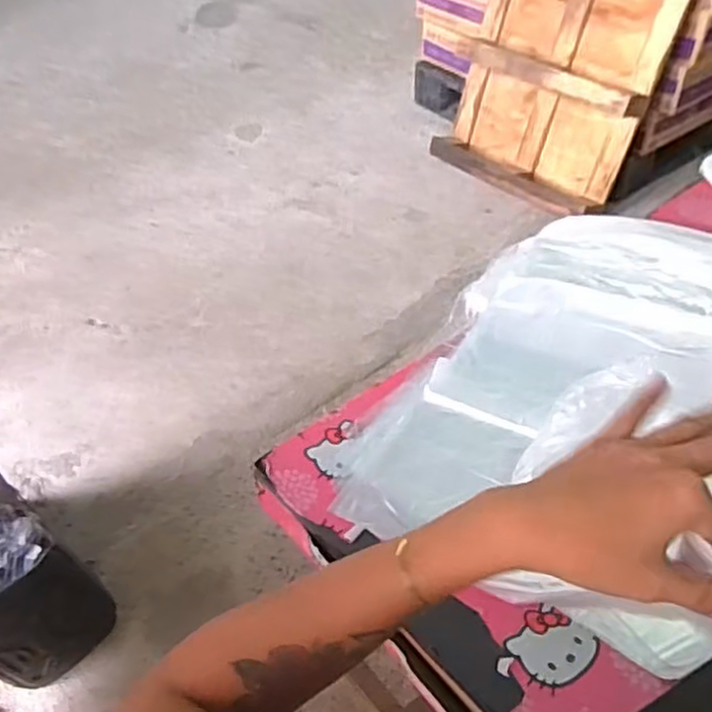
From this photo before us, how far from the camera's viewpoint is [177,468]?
198.5 centimetres

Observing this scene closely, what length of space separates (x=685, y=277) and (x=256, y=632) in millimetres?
844

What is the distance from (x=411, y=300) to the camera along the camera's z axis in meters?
2.557

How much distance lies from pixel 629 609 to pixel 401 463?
287 mm

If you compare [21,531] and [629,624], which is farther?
[21,531]

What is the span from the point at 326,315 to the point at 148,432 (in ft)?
2.465

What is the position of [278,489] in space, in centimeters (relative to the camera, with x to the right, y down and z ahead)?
(-9.1, 15.7, 79.3)

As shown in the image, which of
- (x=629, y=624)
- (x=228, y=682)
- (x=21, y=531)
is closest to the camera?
(x=228, y=682)

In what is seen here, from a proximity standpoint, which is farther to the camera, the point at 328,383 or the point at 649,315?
the point at 328,383

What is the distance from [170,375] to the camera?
228.9 cm

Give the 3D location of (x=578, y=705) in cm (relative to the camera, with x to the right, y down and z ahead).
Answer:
(20.5, 32.1, 59.9)

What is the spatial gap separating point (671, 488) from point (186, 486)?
1740mm

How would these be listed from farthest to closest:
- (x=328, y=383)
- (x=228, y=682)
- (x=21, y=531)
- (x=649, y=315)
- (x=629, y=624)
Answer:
(x=328, y=383) → (x=21, y=531) → (x=649, y=315) → (x=629, y=624) → (x=228, y=682)

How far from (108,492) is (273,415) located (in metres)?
0.539

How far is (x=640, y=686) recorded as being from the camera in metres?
0.611

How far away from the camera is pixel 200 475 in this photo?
1.961 m

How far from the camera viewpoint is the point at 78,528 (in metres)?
1.813

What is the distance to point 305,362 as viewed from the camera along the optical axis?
236.1 centimetres

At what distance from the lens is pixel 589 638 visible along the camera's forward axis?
2.124ft

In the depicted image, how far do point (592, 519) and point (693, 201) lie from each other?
987 mm

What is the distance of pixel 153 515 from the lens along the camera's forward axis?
1.846m

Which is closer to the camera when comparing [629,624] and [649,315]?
[629,624]

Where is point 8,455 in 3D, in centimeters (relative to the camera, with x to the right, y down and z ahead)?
(-106.2, 30.6, 206.9)
